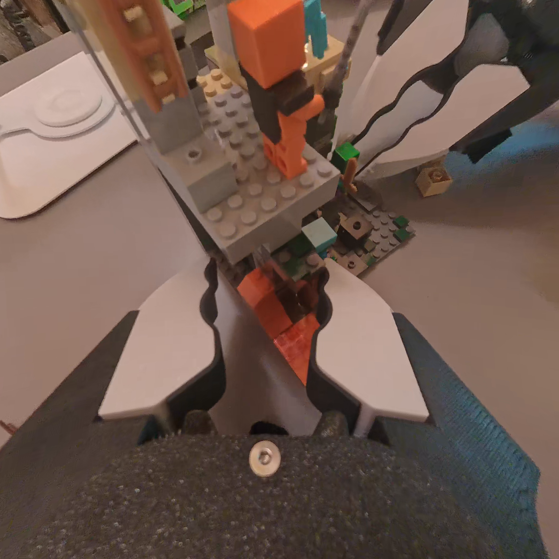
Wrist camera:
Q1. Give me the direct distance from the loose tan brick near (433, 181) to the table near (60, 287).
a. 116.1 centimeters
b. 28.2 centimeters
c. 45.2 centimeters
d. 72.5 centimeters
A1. b

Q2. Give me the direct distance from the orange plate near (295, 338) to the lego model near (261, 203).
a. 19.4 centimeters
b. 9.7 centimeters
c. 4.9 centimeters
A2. b

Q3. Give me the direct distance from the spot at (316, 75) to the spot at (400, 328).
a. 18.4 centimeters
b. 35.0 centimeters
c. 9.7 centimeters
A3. c

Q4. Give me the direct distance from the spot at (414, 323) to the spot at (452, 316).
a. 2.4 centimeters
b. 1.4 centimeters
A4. a

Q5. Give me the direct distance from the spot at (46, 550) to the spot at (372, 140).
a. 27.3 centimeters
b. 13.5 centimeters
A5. a

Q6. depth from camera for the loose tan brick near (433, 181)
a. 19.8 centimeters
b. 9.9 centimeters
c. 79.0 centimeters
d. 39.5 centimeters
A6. a

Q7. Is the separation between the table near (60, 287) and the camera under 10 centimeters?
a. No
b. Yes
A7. a

